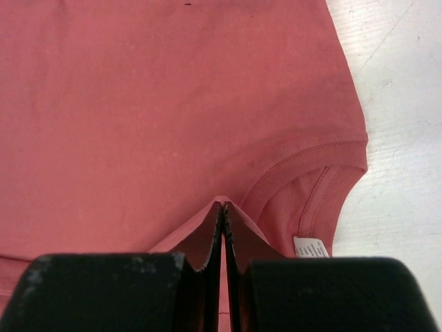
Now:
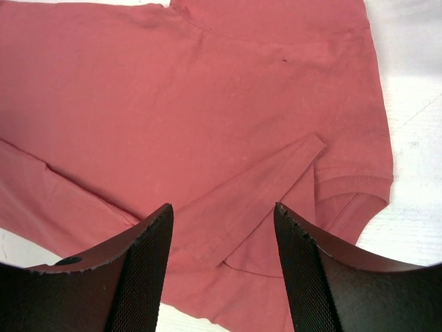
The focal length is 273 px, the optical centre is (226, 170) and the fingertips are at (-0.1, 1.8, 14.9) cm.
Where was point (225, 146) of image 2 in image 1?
[146, 145]
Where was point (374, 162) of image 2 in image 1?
[340, 122]
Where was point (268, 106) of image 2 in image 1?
[185, 77]
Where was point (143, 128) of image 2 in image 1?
[35, 145]
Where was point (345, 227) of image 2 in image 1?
[320, 209]
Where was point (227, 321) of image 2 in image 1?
out of view
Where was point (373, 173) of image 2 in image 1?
[341, 138]
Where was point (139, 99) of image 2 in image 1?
[12, 107]
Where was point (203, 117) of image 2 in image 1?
[105, 112]
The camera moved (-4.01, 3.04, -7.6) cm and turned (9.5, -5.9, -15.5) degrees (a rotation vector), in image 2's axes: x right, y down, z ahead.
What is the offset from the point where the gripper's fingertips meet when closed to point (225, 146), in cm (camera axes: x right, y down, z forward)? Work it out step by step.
Same point in image 1: (146, 145)
Lens distortion: small
Corrected for the turn = (146, 145) rotated by (-9.5, 5.9, 15.5) degrees = (179, 174)
Parallax in x = 179 − 225 = -46 px
Pixels from centre = 179 − 226 = -47 px
Depth = (focal length × move right − pixels from centre × move ahead) ÷ parallax = (273 × (-4.01) − (-47) × (-7.6)) ÷ (-46) = (-1094.73 − 357.2) ÷ (-46) = -1451.93 ÷ (-46) = 31.6 cm
Right of the camera = (x − centre x) × depth ÷ focal length = (225 − 226) × 31.6 ÷ 273 = -0.1 cm
Down from the camera = (y − centre y) × depth ÷ focal length = (146 − 170) × 31.6 ÷ 273 = -2.8 cm
From the fingertips = (right, down, depth) − fingertips = (-0.1, -2.8, 31.6) − (-0.1, 1.8, 14.9) = (0.0, -4.6, 16.7) cm
Would the fingertips close on that exact spot? no
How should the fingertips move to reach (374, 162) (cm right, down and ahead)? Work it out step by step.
Same point in image 1: (340, 122)
Lens distortion: small
Corrected for the turn = (340, 122) rotated by (-9.5, 5.9, 15.5) degrees = (377, 203)
Parallax in y = 203 − 162 = 41 px
Pixels from centre = 203 − 170 = 33 px
Depth = (focal length × move down − pixels from centre × move ahead) ÷ parallax = (273 × 3.04 − 33 × (-7.6)) ÷ 41 = (829.92 − (-250.8)) ÷ 41 = 1080.72 ÷ 41 = 26.4 cm
Right of the camera = (x − centre x) × depth ÷ focal length = (374 − 226) × 26.4 ÷ 273 = 14.3 cm
Down from the camera = (y − centre y) × depth ÷ focal length = (162 − 170) × 26.4 ÷ 273 = -0.8 cm
From the fingertips = (right, down, depth) − fingertips = (14.3, -0.8, 26.4) − (-0.1, 1.8, 14.9) = (14.4, -2.6, 11.5) cm
Would the fingertips close on that exact spot? no
